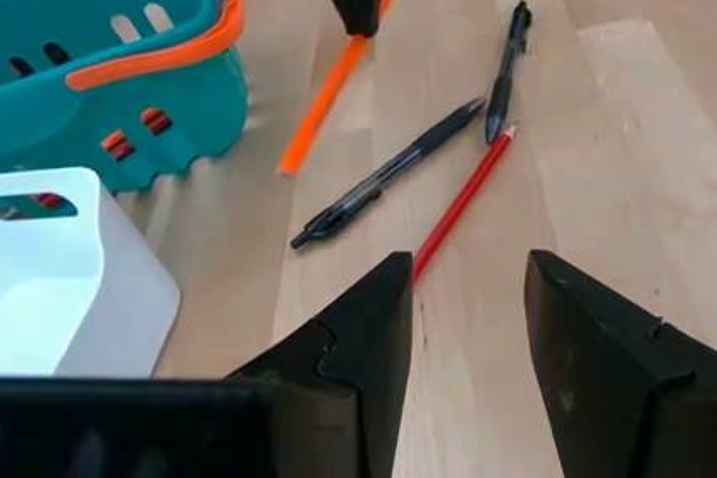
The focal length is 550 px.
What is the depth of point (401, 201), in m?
0.301
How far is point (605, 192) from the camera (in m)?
0.275
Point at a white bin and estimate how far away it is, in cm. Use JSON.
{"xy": [37, 298], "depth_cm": 30.3}
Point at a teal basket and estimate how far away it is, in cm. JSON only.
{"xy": [74, 73], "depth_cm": 26.7}
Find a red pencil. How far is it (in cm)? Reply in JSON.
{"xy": [497, 148], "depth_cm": 30.6}
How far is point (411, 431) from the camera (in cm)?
21.9
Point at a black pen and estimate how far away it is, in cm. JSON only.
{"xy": [329, 223], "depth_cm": 29.3}
